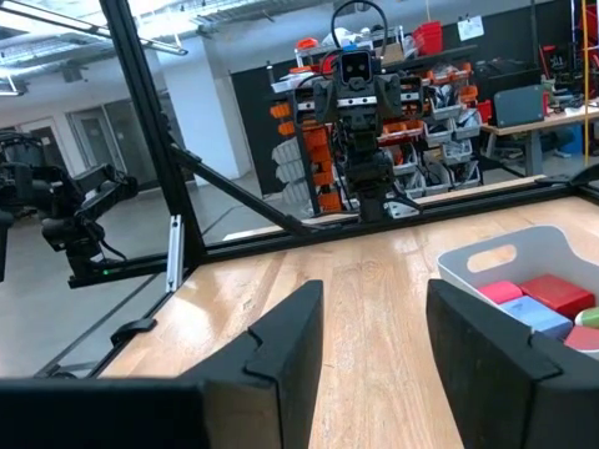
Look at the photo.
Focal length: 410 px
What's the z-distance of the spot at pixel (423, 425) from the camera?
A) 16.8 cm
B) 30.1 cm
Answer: B
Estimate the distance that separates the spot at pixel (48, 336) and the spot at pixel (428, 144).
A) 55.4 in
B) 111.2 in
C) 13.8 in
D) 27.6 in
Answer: B
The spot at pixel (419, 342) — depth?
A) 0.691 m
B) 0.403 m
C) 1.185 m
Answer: B
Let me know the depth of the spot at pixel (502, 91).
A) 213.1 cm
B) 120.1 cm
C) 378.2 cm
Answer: A
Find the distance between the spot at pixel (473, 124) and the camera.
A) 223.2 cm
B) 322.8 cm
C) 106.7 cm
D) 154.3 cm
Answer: A
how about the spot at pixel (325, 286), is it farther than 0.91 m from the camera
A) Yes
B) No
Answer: B
